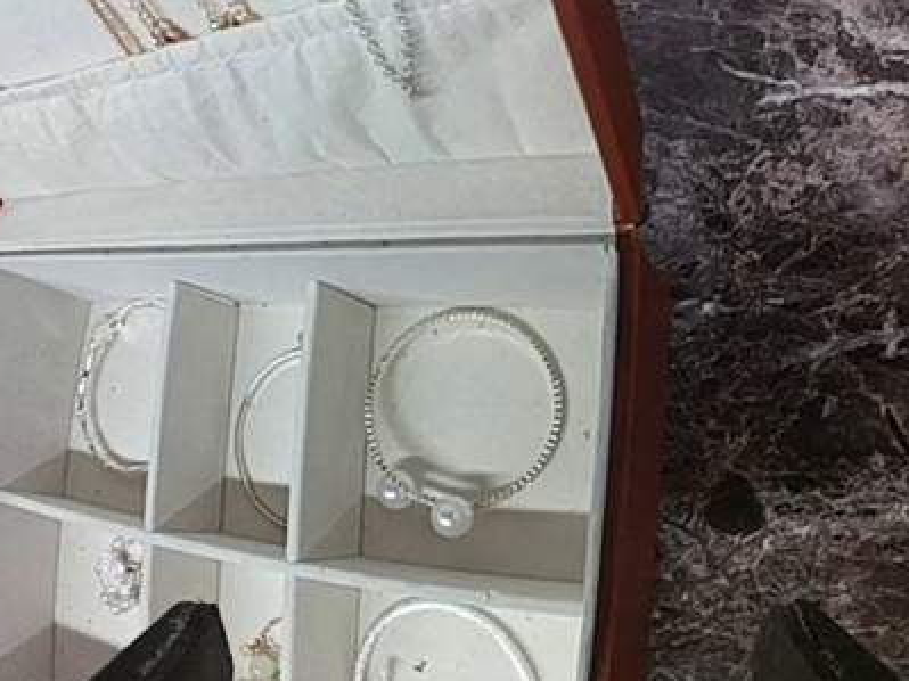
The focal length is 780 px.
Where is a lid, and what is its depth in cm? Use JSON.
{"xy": [269, 128], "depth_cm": 18.0}
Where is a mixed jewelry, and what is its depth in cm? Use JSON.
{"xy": [452, 513], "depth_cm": 20.4}
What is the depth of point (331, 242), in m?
0.192
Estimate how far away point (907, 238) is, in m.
0.199
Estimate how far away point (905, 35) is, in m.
0.215
